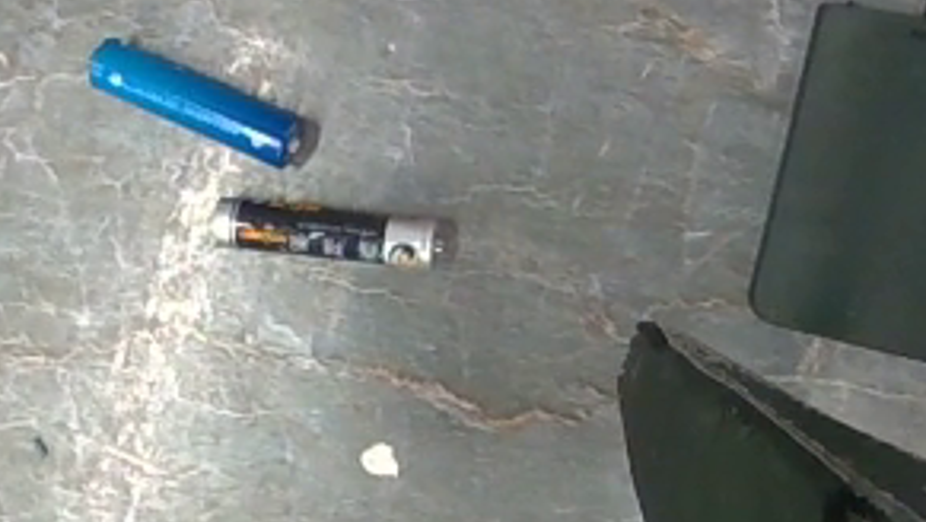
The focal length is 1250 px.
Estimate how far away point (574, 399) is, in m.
0.23
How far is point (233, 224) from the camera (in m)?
0.23
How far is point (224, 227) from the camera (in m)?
0.23
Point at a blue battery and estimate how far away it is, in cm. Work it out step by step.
Position in the image: (195, 106)
Edge pixels: (90, 56), (312, 152)
Span in the image = √((312 − 90)² + (152 − 56)²) = 242 px
Physical span ≈ 4.7 cm
Depth = focal length × physical span ÷ span in the image = 1250 × 4.7 ÷ 242 = 24.3 cm
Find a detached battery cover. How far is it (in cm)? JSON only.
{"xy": [902, 183], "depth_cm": 20.8}
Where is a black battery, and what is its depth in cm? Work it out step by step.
Position in the image: (335, 233)
Edge pixels: (215, 222), (449, 246)
Span in the image = √((449 − 215)² + (246 − 222)²) = 235 px
Physical span ≈ 4.4 cm
Depth = focal length × physical span ÷ span in the image = 1250 × 4.4 ÷ 235 = 23.4 cm
